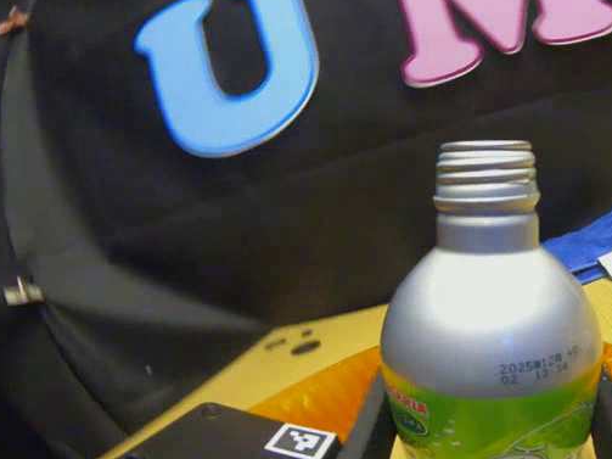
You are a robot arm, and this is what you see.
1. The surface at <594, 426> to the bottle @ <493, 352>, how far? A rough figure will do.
5 cm
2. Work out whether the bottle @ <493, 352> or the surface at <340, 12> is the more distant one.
the surface at <340, 12>
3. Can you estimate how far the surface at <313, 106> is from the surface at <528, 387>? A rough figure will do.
51 cm
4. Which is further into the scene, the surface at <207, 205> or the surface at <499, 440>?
the surface at <207, 205>
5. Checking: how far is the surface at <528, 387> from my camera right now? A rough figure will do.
7 cm
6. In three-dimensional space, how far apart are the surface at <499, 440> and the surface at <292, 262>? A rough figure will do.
56 cm
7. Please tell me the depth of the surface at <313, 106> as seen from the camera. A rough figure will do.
53 cm
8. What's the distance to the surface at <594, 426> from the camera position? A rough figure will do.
8 cm
